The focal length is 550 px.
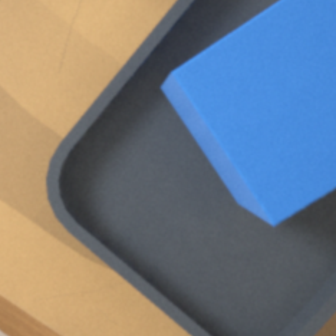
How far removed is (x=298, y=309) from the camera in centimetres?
19.1

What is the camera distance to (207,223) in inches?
7.35

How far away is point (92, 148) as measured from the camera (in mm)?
182

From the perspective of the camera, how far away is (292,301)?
190 mm

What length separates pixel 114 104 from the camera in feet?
0.597

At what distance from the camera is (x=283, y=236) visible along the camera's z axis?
0.620ft

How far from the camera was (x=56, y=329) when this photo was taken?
18.9cm
